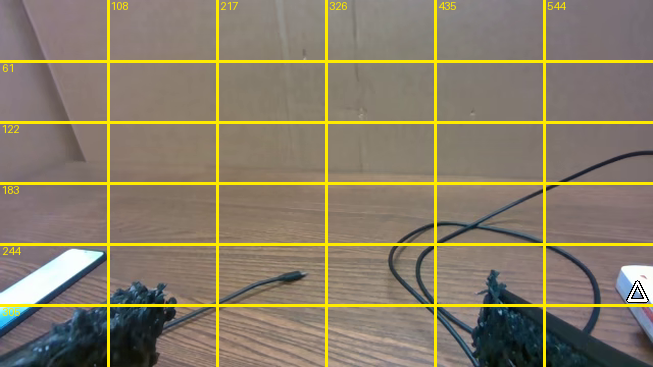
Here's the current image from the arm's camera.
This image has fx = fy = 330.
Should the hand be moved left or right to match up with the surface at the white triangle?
Right.
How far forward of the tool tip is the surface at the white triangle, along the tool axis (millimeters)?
156 millimeters.
